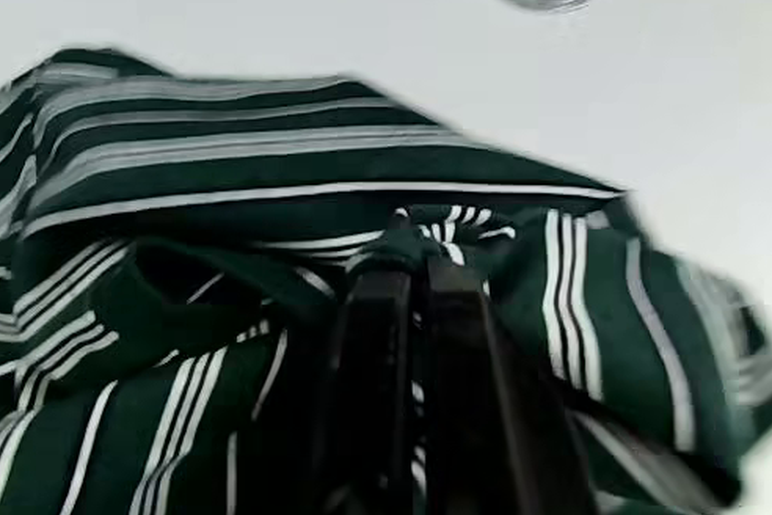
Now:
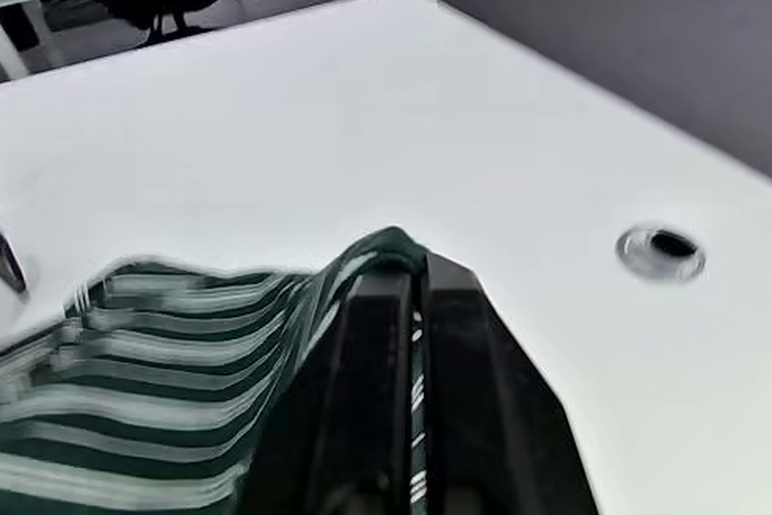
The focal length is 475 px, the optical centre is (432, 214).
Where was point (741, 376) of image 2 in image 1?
[653, 101]
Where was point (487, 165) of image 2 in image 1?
out of view
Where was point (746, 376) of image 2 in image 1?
[659, 100]
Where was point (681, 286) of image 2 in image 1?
[577, 11]
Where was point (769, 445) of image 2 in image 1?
[693, 172]
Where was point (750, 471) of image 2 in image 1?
[673, 207]
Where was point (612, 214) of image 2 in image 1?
out of view
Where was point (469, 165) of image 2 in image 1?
out of view
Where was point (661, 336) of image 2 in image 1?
[553, 75]
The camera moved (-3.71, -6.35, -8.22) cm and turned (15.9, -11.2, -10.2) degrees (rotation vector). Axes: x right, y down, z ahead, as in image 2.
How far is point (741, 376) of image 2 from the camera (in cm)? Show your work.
In image 1: (653, 101)
Lens distortion: small
Without the rotation = (653, 101) rotated by (-15.9, 11.2, 10.2) degrees = (781, 283)
Shift in y = 283 - 376 = -93 px
Pixels from centre = 283 - 214 = 69 px
Depth = (focal length · move down - pixels from centre · move ahead) / shift = (475 · (-6.35) - 69 · (-8.22)) / (-93) = (-3016.25 - (-567.18)) / (-93) = -2449.07 / (-93) = 26.3 cm
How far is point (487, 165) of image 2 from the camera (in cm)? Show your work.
In image 1: out of view, so can't triangulate
Depth by eye ≈ 42.1 cm
